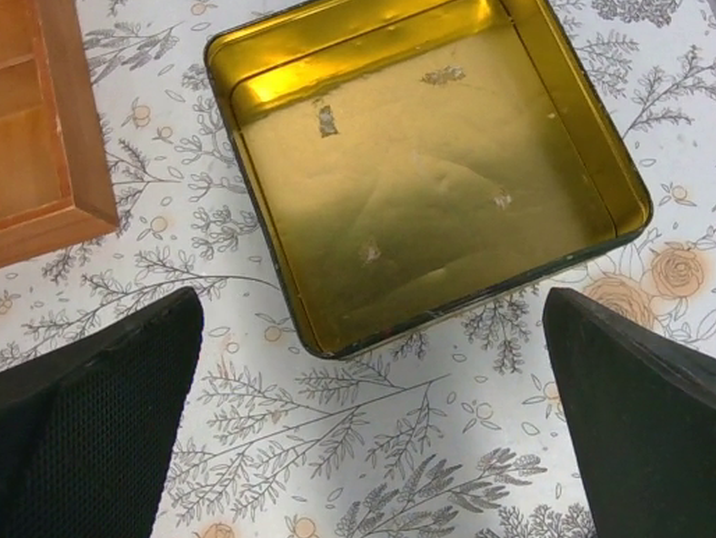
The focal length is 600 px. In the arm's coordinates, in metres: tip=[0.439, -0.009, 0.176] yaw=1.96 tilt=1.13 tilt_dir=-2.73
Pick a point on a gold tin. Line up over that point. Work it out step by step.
Gold tin: pixel (443, 179)
Going straight down, the gripper lands at: (390, 339)
Gap right in the picture: about 0.028 m
Gap up in the picture: about 0.089 m
Picture right, in the arm's axes = (cos(yaw), sin(yaw)) = (cos(1.96), sin(1.96)) = (-0.379, 0.925)
Picture up, in the arm's axes = (-sin(yaw), cos(yaw)) = (-0.925, -0.379)
Move = gap right * picture right + gap up * picture up = 0.028 * (-0.379, 0.925) + 0.089 * (-0.925, -0.379) = (-0.093, -0.008) m
Goal = tip + move = (0.439, -0.009) + (-0.093, -0.008) = (0.346, -0.017) m
Distance to move = sqrt((-0.093)^2 + (-0.008)^2) = 0.093 m
Lined up before moving (within 0.02 m)? 0.093 >= 0.02, so no
